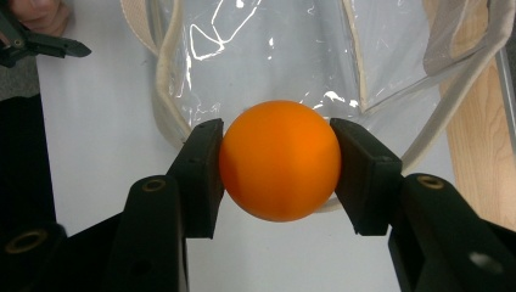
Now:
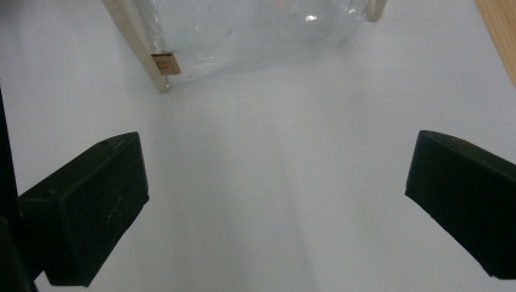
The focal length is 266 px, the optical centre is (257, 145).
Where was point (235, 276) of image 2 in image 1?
out of view
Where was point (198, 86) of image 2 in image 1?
hidden
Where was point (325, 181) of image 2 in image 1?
[303, 242]
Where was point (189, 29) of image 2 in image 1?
[211, 100]
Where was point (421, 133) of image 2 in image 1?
on the gripper
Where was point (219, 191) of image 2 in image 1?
[221, 239]
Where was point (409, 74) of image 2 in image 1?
hidden
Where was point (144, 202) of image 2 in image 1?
on the gripper
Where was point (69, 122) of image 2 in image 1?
[103, 166]
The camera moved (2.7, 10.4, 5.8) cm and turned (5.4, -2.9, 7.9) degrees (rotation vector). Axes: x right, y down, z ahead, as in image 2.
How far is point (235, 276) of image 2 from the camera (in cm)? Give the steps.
In image 1: out of view, so can't triangulate
Depth by eye ≈ 24.2 cm
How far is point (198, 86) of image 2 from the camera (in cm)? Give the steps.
In image 1: hidden, so can't triangulate
Depth by eye ≈ 26.8 cm
